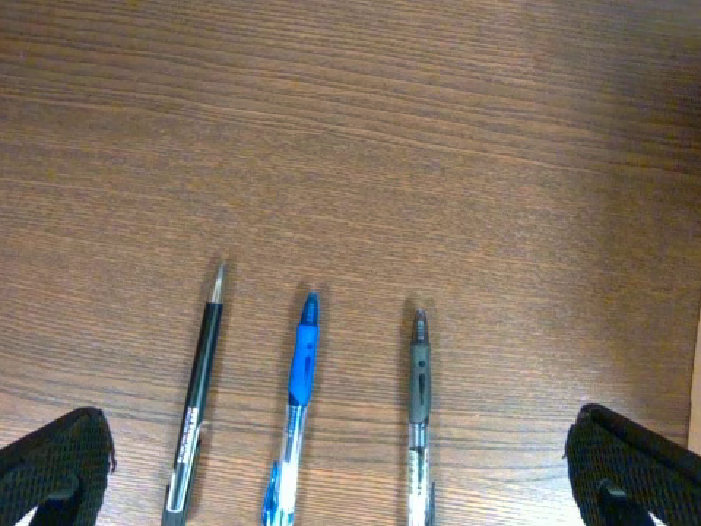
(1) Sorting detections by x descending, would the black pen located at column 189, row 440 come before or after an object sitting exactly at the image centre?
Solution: After.
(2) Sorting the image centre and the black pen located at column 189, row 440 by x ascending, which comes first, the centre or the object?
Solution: The object.
